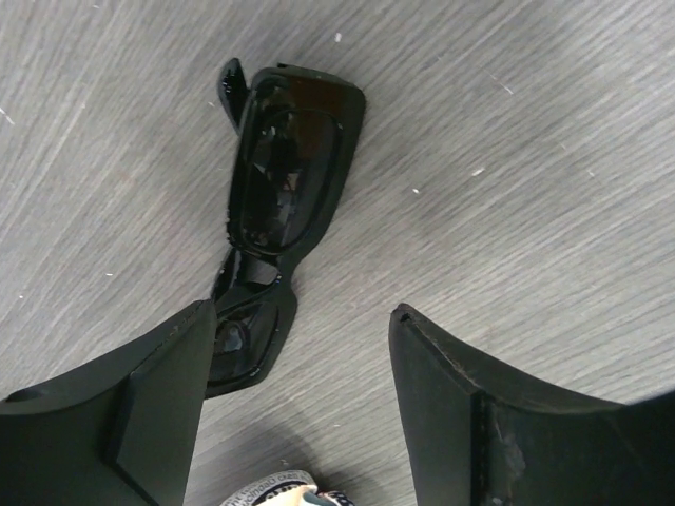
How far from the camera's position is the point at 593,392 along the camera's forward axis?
179 mm

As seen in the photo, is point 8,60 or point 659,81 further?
point 8,60

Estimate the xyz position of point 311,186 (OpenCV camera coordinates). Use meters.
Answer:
(-0.009, -0.022, 0.151)

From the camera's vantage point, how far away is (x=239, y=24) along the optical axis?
0.509 feet

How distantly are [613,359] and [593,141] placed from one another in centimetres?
8.1

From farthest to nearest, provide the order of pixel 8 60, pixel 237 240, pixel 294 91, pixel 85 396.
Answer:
pixel 8 60
pixel 237 240
pixel 294 91
pixel 85 396

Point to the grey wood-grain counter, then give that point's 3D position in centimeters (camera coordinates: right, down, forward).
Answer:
(552, 211), at (7.1, -1.4, 15.6)

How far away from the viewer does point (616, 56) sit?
13.5cm

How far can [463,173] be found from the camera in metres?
0.158

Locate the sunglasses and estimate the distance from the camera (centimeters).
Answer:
(284,195), 15.0 centimeters

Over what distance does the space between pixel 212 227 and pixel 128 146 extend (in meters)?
0.048

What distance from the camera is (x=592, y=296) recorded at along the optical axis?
164mm

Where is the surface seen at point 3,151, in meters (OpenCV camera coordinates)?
(-0.156, -0.048, 0.202)

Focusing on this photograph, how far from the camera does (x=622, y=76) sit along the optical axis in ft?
0.447

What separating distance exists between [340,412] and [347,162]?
0.121 metres

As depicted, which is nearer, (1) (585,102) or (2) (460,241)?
(1) (585,102)

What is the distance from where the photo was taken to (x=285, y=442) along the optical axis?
0.232 m

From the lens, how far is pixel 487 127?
0.493 ft

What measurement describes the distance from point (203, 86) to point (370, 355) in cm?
12.8
